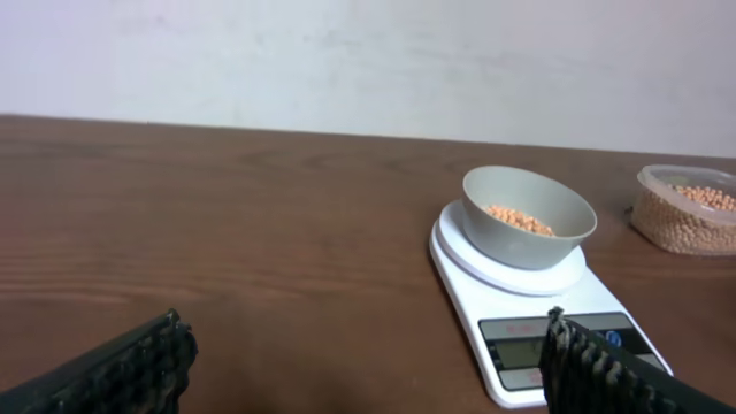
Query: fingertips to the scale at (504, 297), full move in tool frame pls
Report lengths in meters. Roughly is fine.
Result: Move 0.11 m right, 0.13 m down and 0.18 m forward.
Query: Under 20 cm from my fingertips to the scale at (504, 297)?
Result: No
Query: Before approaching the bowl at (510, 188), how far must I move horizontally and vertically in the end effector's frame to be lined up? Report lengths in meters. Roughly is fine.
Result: The alignment correction needed for the bowl at (510, 188) in gripper coordinates is 0.15 m right and 0.08 m down.
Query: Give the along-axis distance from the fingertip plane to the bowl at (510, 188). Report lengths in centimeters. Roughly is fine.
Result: I'd say 29 cm.
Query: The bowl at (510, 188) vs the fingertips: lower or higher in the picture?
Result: In the picture, the bowl at (510, 188) appears higher than the fingertips.
